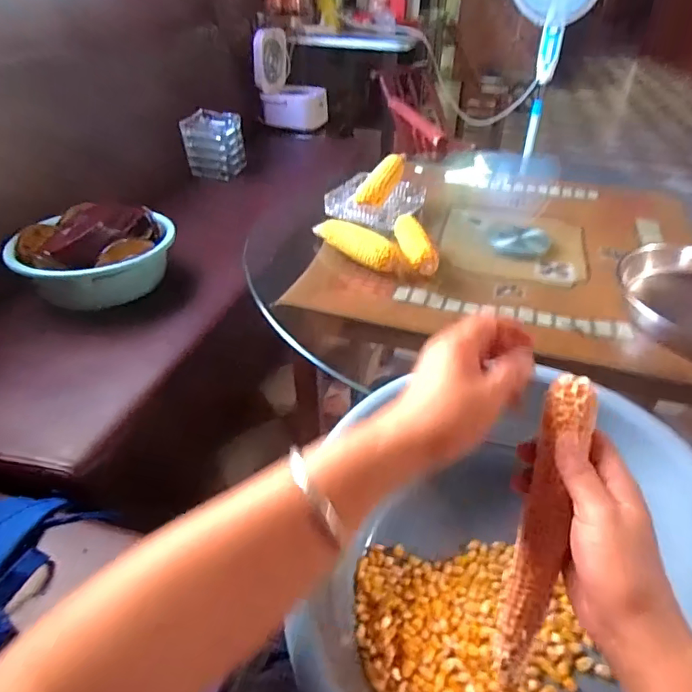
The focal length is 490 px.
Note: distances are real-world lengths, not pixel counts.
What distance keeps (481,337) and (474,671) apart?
0.273 meters

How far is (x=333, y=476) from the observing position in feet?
0.948

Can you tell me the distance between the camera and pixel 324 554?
291 mm

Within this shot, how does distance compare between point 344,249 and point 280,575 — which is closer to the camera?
point 280,575

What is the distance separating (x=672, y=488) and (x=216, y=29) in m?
2.063

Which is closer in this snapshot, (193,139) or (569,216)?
(569,216)

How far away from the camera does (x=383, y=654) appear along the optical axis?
41.0cm

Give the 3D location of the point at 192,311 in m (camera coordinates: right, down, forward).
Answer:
(-0.396, -0.092, 1.288)

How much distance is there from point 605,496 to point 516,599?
0.331 feet

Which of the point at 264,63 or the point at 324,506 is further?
the point at 264,63

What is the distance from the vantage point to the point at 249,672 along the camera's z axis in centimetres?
43.2

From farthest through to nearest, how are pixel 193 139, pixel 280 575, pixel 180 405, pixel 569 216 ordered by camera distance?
pixel 193 139 → pixel 569 216 → pixel 180 405 → pixel 280 575

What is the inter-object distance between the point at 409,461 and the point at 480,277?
530 mm

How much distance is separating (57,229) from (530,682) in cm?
117.2

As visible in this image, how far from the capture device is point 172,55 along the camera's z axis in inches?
66.86

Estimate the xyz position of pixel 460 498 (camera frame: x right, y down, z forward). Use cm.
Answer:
(11.4, 15.0, 48.7)

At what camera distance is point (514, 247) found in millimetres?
834

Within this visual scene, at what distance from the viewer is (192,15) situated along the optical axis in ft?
5.566

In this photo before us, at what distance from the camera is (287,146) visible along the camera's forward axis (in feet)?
6.515

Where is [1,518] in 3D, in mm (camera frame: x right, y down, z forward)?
(-445, 221, 678)

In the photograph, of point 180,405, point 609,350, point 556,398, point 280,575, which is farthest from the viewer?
point 180,405

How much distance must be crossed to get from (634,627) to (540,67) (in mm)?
2374

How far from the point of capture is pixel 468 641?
412 mm
